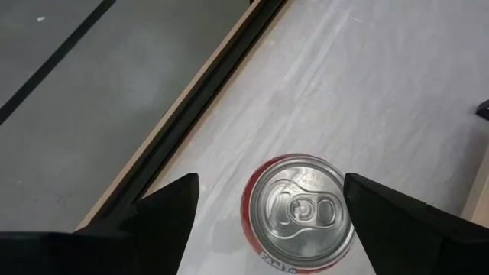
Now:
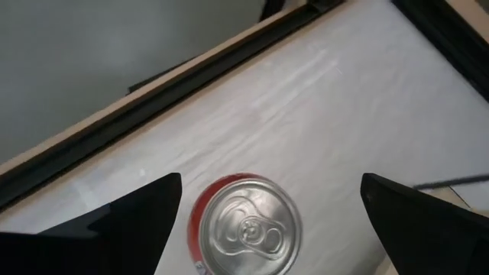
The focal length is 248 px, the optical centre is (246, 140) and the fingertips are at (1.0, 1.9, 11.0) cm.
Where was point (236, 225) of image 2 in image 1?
[284, 208]
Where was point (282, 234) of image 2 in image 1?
[334, 203]
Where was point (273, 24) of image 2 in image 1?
[263, 0]
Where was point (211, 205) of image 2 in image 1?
[254, 196]
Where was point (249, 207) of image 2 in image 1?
[292, 187]
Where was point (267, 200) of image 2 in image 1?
[308, 174]
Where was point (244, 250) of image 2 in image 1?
[301, 230]
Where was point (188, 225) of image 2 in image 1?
[241, 221]
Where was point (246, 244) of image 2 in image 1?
[301, 223]
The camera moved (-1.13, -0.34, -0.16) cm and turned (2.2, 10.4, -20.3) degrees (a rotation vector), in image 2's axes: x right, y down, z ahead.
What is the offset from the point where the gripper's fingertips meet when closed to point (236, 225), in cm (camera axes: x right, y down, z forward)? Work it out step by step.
In image 1: (284, 208)
Lens distortion: small
With the camera's turn undone = (284, 208) rotated by (-2.2, -10.4, 20.3) degrees = (212, 219)
Shift in x = 212 − 236 = -24 px
Pixels from centre = 212 − 246 = -34 px
Depth = (focal length × move right − pixels from centre × move ahead) / shift = (248 × (-1.13) − (-34) × (-0.16)) / (-24) = (-280.24 − 5.44) / (-24) = -285.68 / (-24) = 11.9 cm
Right of the camera = (x − centre x) × depth / focal length = (236 − 246) × 11.9 / 248 = -0.5 cm
Down from the camera = (y − centre y) × depth / focal length = (225 − 140) × 11.9 / 248 = 4.1 cm
From the fingertips = (right, down, depth) − fingertips = (-0.5, 4.1, 11.9) − (1.0, 1.9, 11.0) = (-1.5, 2.2, 0.9) cm
Would closing now pinch that exact spot? no
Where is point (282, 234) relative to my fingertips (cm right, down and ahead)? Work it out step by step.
In image 1: (334, 203)
Lens distortion: small
With the camera's turn undone = (334, 203) rotated by (-2.2, -10.4, 20.3) degrees = (260, 229)
Shift in x = 260 − 282 = -22 px
Pixels from centre = 260 − 246 = 14 px
Depth = (focal length × move right − pixels from centre × move ahead) / shift = (248 × (-1.13) − 14 × (-0.16)) / (-22) = (-280.24 − (-2.24)) / (-22) = -278 / (-22) = 12.6 cm
Right of the camera = (x − centre x) × depth / focal length = (282 − 246) × 12.6 / 248 = 1.8 cm
Down from the camera = (y − centre y) × depth / focal length = (234 − 140) × 12.6 / 248 = 4.8 cm
From the fingertips = (right, down, depth) − fingertips = (1.8, 4.8, 12.6) − (1.0, 1.9, 11.0) = (0.8, 2.9, 1.6) cm
Would closing now pinch that exact spot? no
